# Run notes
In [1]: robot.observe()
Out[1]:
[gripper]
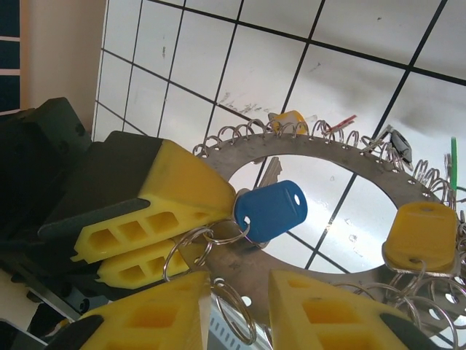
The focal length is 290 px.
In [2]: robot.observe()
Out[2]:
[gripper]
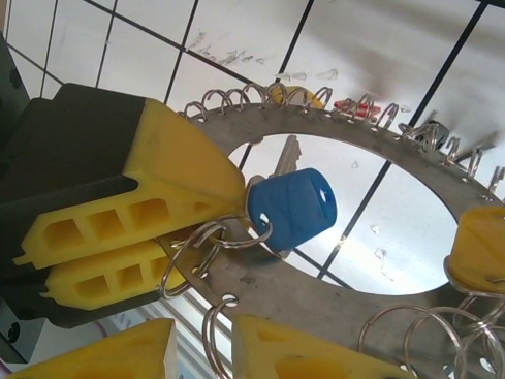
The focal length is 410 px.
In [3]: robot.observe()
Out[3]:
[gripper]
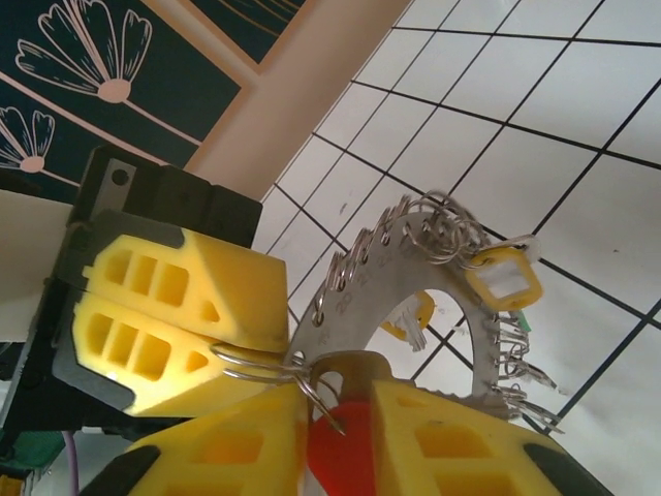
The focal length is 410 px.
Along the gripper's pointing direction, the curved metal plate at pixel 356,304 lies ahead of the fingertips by 0.03 m.
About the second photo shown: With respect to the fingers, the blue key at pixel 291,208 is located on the right.
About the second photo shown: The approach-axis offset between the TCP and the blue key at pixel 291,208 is 0.04 m.
